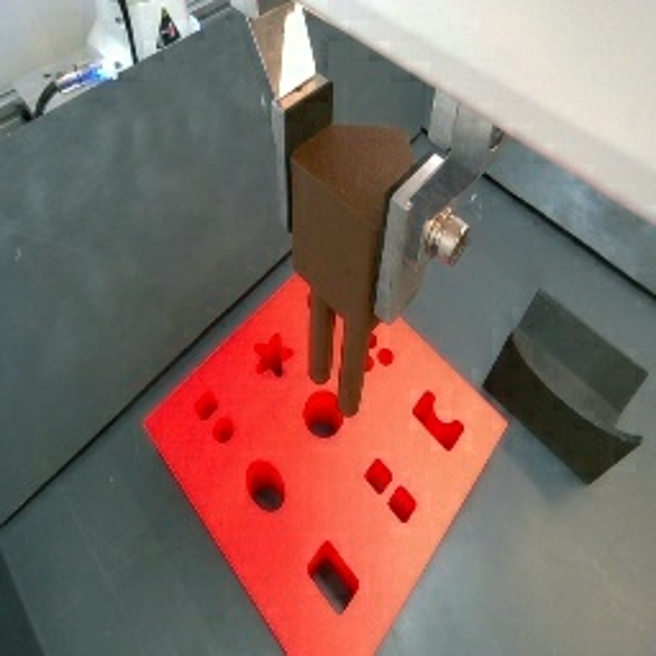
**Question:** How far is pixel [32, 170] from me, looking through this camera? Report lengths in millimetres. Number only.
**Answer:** 314

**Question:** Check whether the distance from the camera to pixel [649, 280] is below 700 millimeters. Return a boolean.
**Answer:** True

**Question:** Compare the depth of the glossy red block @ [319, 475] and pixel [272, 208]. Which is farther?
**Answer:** pixel [272, 208]

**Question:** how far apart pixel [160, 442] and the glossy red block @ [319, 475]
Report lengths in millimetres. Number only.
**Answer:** 136

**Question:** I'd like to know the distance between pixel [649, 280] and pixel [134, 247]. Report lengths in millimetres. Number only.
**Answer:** 580

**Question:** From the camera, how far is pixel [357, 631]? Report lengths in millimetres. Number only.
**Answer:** 281

